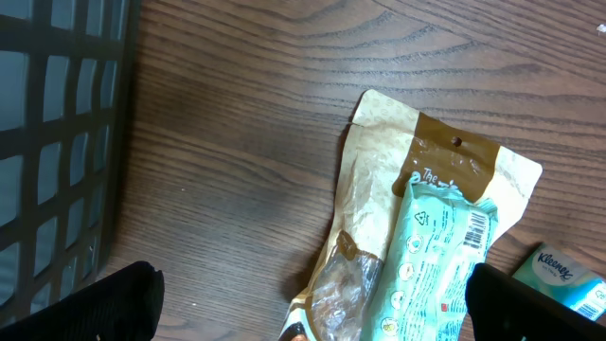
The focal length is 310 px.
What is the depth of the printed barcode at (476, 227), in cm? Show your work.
Actual size ≈ 2.3 cm
Edges: (472, 246), (480, 214)
Size in the image = √((480 − 472)² + (246 − 214)²) = 33 px
Depth = focal length × actual size ÷ size in the image = 310 × 2.3 ÷ 33 = 21.6 cm
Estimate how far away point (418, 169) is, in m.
0.217
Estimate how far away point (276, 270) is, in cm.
25.8
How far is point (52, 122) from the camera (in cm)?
12.7
